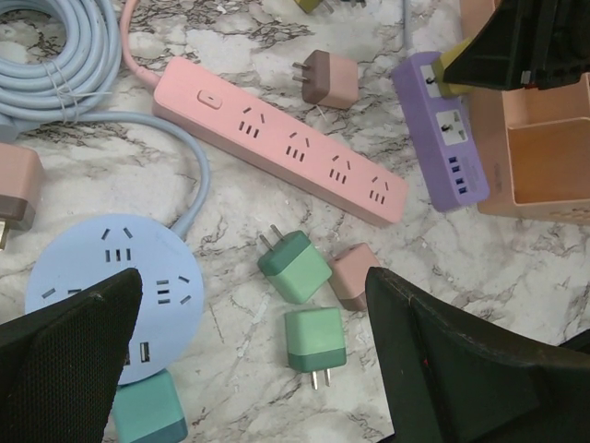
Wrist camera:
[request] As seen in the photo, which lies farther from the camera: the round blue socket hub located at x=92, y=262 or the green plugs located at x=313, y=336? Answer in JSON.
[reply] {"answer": "green plugs"}
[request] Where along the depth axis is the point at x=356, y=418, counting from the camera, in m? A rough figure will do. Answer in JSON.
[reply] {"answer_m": 0.34}
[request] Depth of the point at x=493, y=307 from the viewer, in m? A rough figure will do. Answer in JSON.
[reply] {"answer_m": 0.43}
